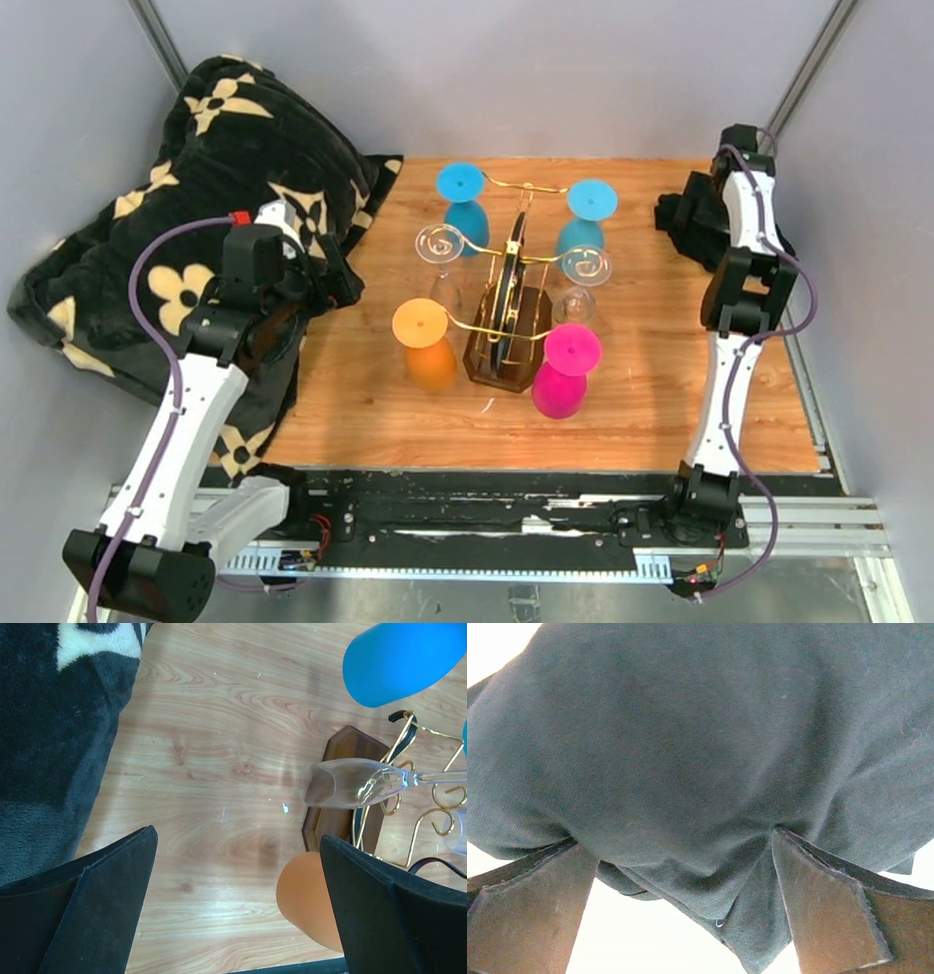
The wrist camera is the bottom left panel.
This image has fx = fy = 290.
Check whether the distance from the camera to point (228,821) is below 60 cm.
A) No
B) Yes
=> B)
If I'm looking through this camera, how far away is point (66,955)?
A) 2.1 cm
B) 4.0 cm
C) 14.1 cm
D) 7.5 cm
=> D)
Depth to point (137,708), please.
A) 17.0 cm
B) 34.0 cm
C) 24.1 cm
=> B)
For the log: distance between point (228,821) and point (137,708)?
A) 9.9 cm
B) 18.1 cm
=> B)
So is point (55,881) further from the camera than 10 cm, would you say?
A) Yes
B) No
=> B)
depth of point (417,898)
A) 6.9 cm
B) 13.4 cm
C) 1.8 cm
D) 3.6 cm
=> A)
